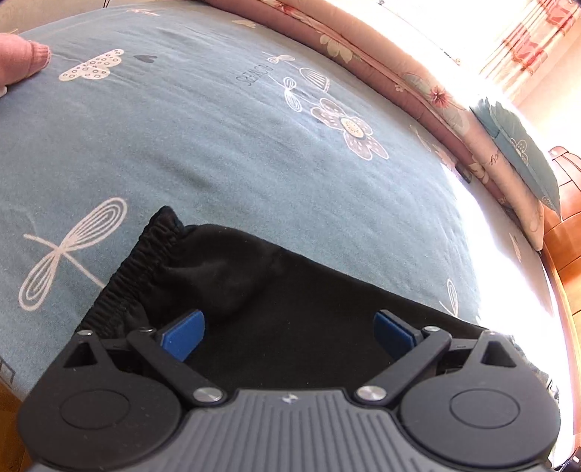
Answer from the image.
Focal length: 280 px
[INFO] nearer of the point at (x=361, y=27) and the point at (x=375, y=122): The point at (x=375, y=122).
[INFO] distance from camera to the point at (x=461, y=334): 0.295 m.
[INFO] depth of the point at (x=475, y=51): 1.598 m.
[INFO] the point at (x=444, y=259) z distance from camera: 0.399 m.
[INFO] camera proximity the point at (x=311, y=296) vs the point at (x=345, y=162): The point at (x=311, y=296).
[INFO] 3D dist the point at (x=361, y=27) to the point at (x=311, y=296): 0.918 m.
